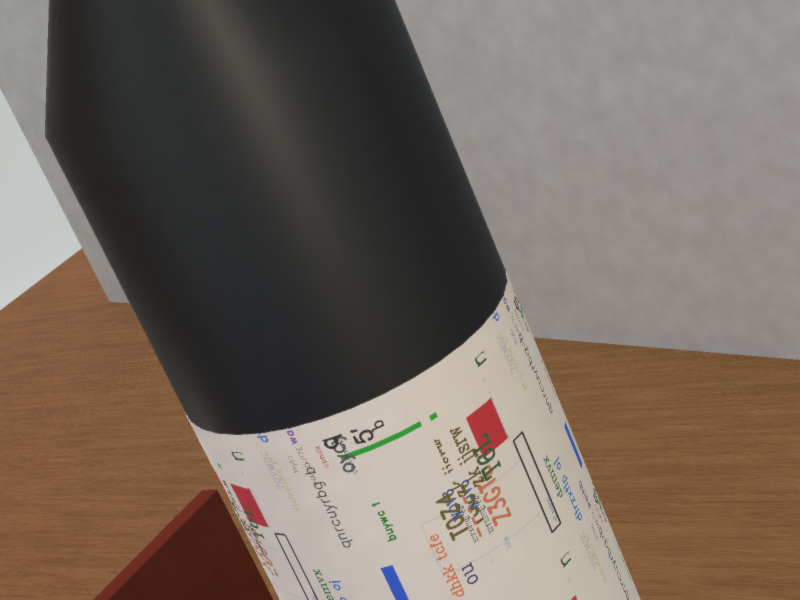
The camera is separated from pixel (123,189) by 357 mm.
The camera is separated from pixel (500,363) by 387 mm.
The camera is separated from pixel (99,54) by 351 mm.
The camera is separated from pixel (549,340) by 4087 mm.
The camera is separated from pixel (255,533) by 403 mm.
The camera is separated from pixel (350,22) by 355 mm.
